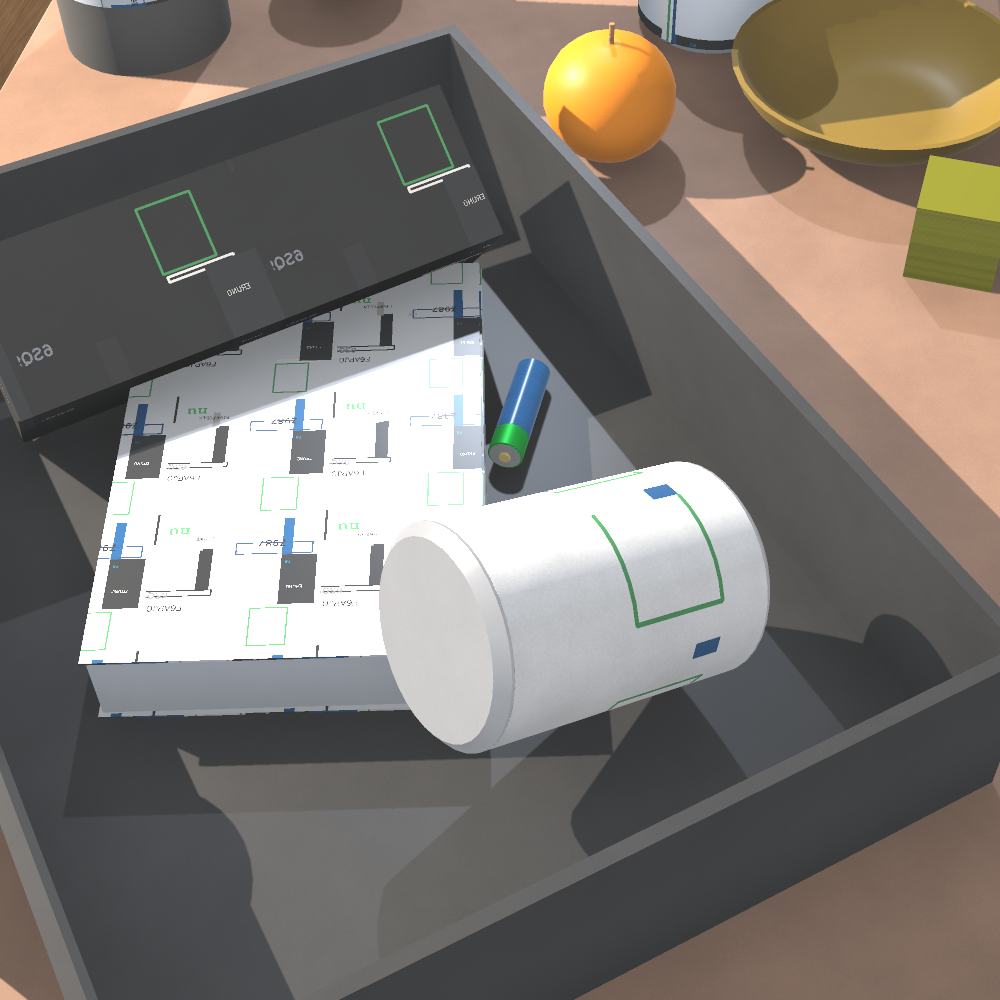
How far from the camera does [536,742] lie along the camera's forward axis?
568mm

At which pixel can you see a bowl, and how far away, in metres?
[873, 76], 0.826 metres

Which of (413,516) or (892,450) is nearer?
(413,516)

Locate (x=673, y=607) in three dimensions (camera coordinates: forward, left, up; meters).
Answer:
(0.508, -0.054, -0.033)

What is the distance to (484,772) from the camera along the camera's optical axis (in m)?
0.561

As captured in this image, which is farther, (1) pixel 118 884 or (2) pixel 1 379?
(2) pixel 1 379

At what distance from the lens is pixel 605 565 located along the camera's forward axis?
1.634 ft

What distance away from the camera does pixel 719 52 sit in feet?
2.781

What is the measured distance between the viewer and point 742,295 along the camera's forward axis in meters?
0.725

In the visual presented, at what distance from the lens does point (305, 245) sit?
2.100 feet

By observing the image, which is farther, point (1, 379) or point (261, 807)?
point (1, 379)

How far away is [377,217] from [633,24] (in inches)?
11.39

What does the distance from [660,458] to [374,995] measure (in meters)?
0.281

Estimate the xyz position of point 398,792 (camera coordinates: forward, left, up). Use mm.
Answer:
(556, 35, -100)

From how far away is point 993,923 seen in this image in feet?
1.714

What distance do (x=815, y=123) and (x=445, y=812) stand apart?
1.380 ft

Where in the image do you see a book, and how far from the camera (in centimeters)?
(285, 507), 60.0 centimeters

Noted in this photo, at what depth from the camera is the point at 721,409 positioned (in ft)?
2.057

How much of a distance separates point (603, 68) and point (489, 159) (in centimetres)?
6.7
